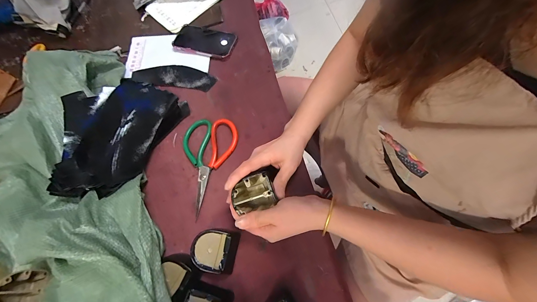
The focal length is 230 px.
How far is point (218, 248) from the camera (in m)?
0.336
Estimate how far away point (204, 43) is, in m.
0.545
